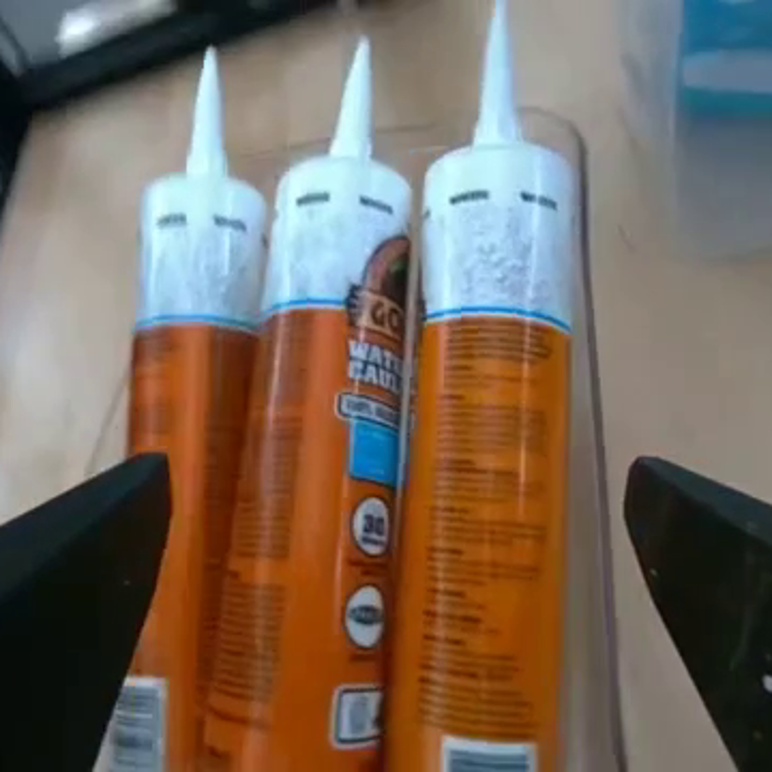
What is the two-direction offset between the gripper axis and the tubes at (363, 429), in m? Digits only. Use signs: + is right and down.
(-0.004, 0.026)

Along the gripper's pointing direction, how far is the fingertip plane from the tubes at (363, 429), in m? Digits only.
0.088

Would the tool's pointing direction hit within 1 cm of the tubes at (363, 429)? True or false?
false

